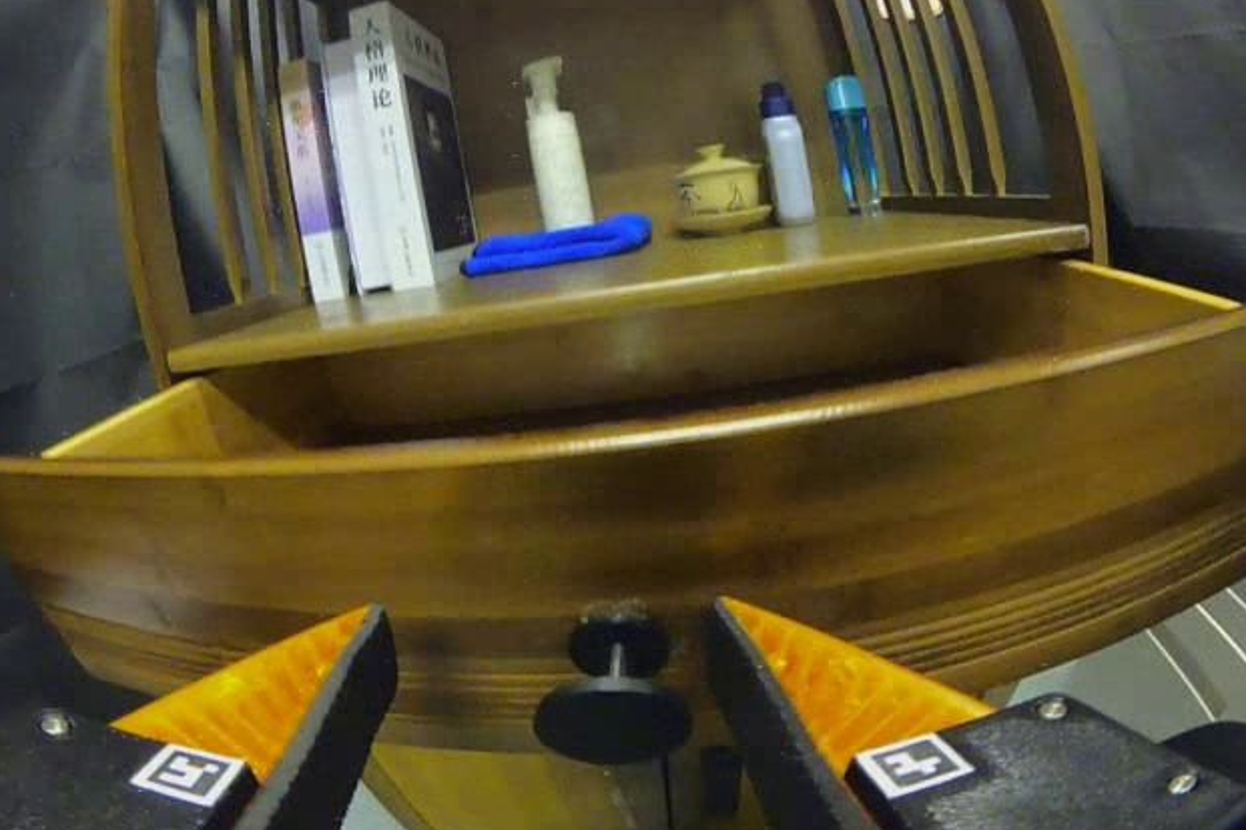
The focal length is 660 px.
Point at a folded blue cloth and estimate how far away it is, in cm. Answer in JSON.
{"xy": [554, 243], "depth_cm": 50.2}
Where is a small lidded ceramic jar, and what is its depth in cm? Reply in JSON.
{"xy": [723, 189], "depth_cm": 50.3}
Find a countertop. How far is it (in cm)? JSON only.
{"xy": [845, 251], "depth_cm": 30.4}
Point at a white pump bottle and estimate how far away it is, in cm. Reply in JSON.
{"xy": [554, 145], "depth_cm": 52.4}
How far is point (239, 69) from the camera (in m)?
0.436
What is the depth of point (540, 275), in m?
0.439
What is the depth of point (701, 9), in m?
0.574
